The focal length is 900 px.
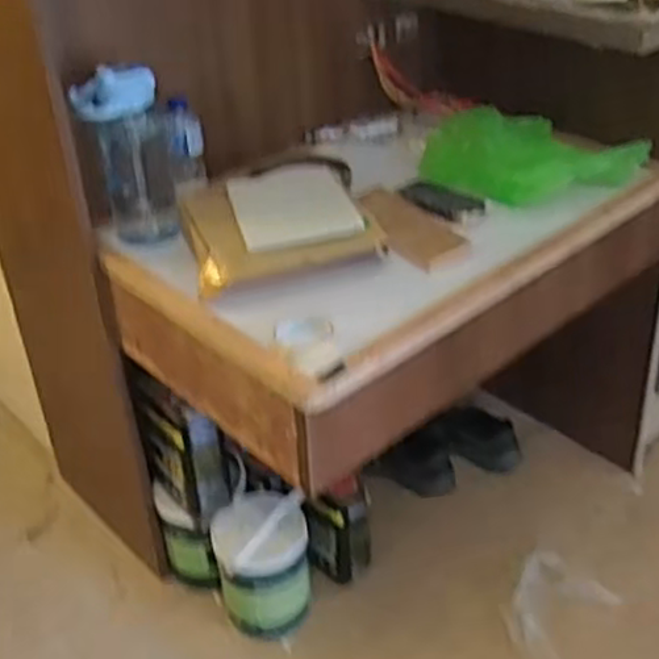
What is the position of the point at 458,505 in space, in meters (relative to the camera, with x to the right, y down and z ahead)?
(0.264, 0.359, 1.841)

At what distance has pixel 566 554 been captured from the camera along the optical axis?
5.634 ft

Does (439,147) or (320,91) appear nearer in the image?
(439,147)

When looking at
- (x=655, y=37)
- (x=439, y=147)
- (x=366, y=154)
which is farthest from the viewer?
(x=366, y=154)

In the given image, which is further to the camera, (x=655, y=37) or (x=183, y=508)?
(x=183, y=508)

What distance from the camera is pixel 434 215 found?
4.625 feet

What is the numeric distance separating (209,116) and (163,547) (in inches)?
31.57

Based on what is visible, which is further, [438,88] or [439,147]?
[438,88]

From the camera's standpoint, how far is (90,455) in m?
1.81

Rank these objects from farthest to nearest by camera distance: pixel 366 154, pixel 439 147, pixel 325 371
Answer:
pixel 366 154, pixel 439 147, pixel 325 371

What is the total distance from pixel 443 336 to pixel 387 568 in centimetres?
66.6

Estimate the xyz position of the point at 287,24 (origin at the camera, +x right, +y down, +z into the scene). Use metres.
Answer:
(-0.078, -0.562, 1.635)

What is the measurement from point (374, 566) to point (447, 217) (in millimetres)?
735

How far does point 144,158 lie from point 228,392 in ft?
1.30

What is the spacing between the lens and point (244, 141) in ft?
5.20

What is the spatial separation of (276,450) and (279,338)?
0.15 meters

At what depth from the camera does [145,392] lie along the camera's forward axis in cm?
155.2

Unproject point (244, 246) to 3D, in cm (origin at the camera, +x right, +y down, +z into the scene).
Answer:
(-12.1, -11.8, 127.8)

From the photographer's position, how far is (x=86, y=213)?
1380 mm

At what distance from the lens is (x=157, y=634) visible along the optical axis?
163.7 cm

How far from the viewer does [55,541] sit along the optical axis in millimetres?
1820

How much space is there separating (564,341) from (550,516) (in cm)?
35.8

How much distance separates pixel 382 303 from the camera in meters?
1.24
